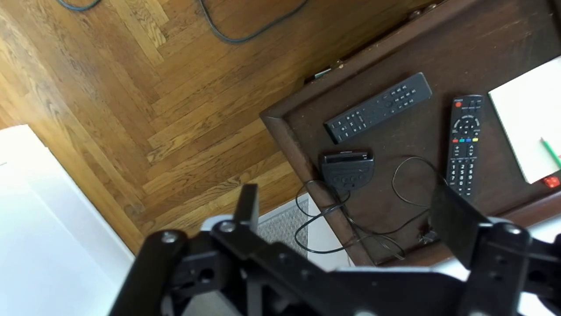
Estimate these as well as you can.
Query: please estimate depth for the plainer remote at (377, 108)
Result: Maybe 0.539m.
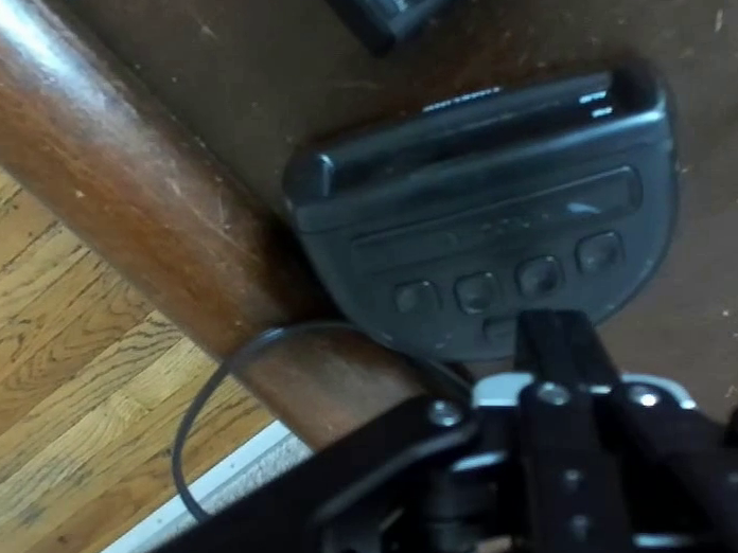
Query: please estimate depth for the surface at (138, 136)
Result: Maybe 0.204m.
